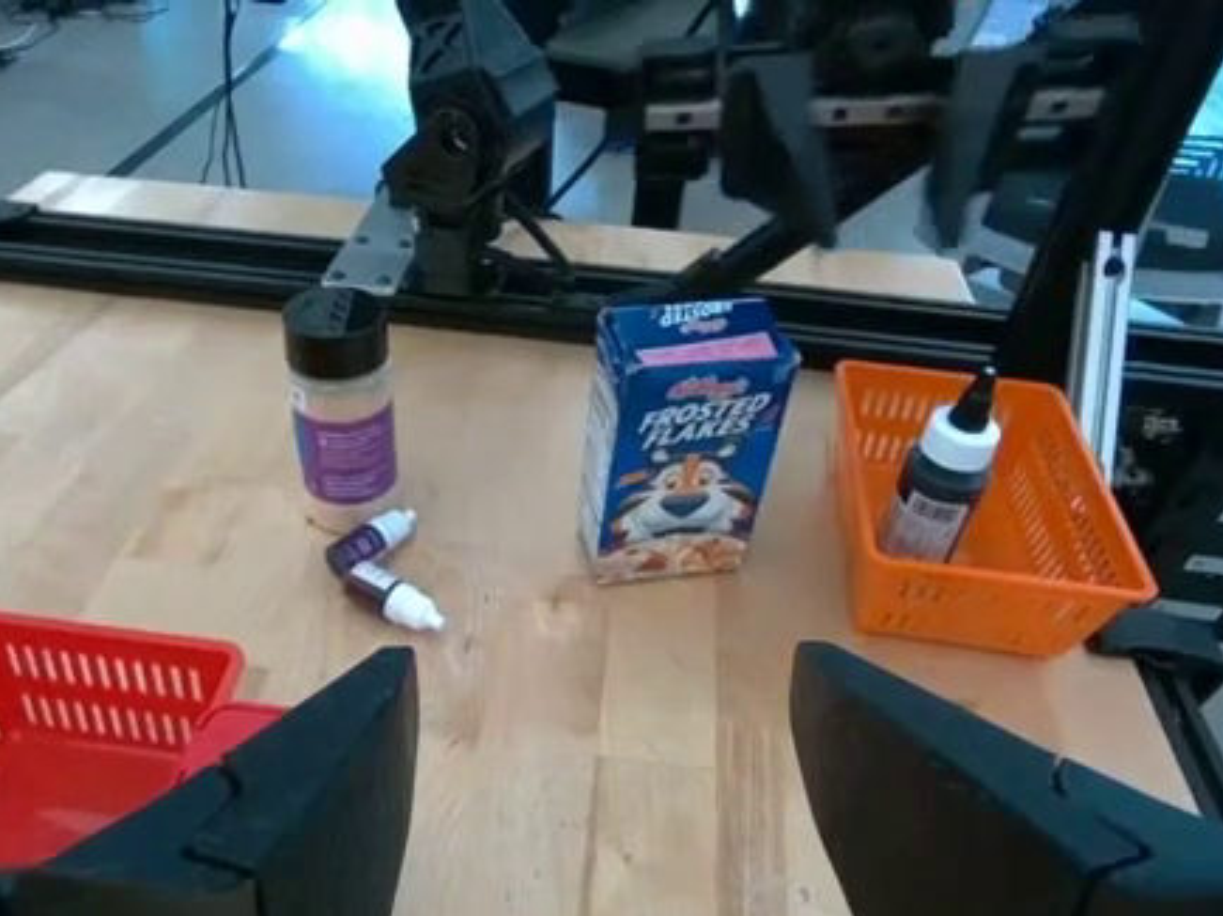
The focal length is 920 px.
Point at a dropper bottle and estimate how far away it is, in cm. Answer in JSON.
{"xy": [936, 480], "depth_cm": 37.3}
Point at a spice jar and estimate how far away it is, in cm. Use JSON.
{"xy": [342, 401], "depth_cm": 39.7}
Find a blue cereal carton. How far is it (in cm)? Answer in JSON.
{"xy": [683, 435], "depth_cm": 37.4}
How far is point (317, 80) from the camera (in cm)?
333.4
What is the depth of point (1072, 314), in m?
0.514
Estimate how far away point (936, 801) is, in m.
0.076
